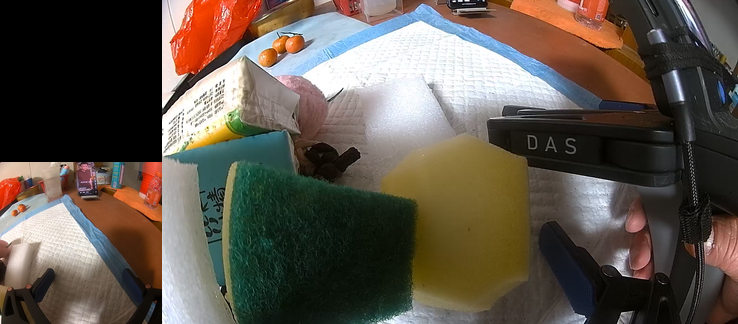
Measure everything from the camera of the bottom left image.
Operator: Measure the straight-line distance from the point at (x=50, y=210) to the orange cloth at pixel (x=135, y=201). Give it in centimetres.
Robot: Roughly 31.7 cm in a straight line.
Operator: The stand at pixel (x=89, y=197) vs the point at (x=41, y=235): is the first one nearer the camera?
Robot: no
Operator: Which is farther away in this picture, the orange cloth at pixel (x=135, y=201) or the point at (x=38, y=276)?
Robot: I think the orange cloth at pixel (x=135, y=201).
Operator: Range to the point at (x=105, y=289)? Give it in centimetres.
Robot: It's roughly 9.2 cm from the lens.
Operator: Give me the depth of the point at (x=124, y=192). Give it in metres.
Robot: I'd estimate 0.292 m.
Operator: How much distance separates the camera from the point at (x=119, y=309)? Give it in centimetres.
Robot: 7.1 cm, roughly.
